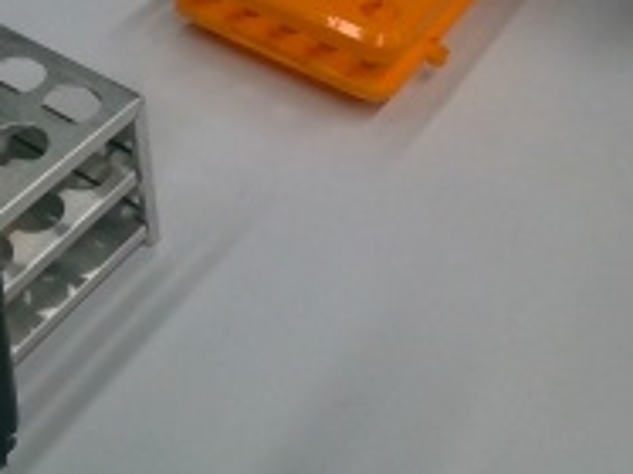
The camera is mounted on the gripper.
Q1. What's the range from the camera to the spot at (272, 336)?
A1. 27.3 cm.

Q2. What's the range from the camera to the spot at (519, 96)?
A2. 37.3 cm.

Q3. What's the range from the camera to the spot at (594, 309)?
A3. 29.5 cm.

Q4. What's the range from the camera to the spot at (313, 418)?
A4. 25.4 cm.

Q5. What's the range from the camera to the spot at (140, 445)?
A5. 24.2 cm.

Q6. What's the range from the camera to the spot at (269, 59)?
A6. 37.2 cm.

